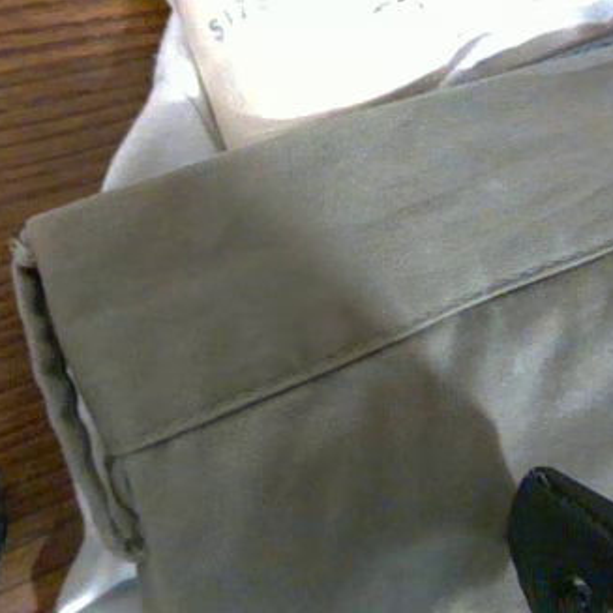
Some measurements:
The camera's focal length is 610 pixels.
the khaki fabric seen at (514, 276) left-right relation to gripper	right
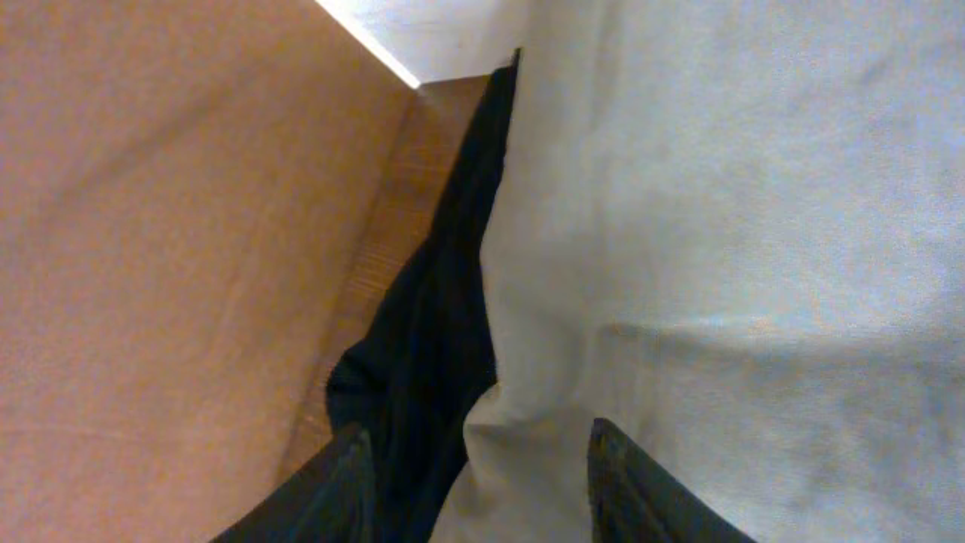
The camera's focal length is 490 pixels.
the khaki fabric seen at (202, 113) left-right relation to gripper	left
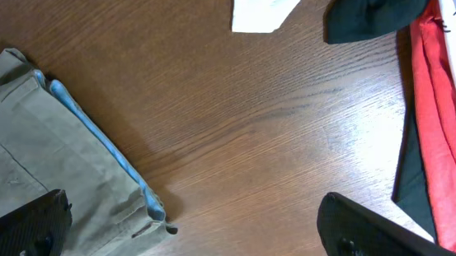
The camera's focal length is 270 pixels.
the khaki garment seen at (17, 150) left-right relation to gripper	left
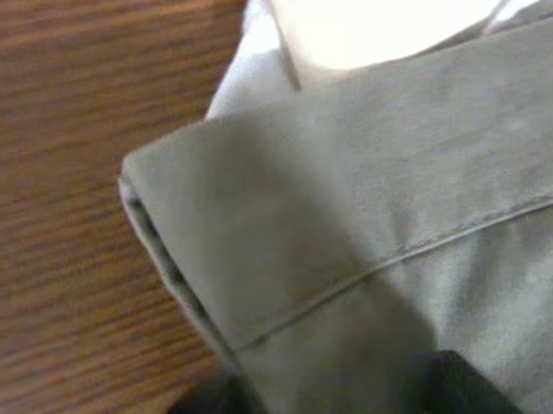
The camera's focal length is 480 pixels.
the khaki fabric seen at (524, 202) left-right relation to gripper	right
